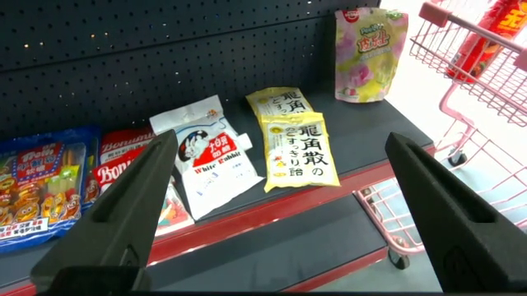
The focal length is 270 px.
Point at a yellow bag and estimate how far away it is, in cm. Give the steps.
Position in the image: (299, 159)
Opposite edges: (265, 153), (329, 148)
Size in the image = √((329 − 265)² + (153 − 148)²) = 64 px
True size ≈ 12.2 cm
Distance = focal length × true size / size in the image = 270 × 12.2 / 64 = 51.5 cm
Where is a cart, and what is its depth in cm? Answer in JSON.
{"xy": [467, 148], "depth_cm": 113.4}
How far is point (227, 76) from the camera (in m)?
0.598
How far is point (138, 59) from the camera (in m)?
0.502
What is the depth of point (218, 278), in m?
0.740
